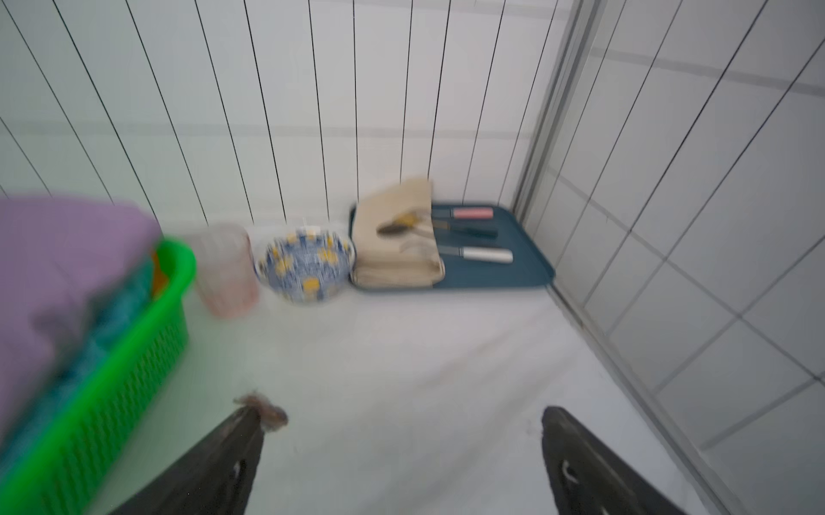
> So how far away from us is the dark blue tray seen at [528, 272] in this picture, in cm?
around 45.4 centimeters
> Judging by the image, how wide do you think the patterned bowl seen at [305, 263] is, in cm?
around 11.9 centimeters
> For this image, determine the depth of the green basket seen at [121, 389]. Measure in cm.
around 22.0 centimeters
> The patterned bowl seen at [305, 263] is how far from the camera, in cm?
around 39.9 centimeters
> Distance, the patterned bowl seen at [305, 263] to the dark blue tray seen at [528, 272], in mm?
around 337 millimeters
